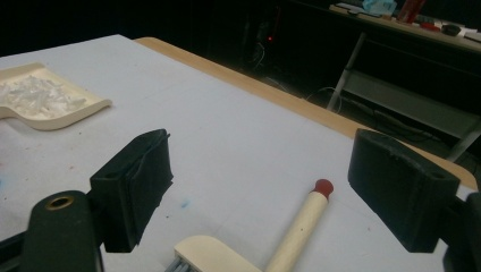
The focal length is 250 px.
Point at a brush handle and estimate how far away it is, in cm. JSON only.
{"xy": [283, 261], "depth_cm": 21.5}
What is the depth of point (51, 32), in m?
0.999
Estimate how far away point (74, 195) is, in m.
0.064
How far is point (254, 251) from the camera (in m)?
0.237
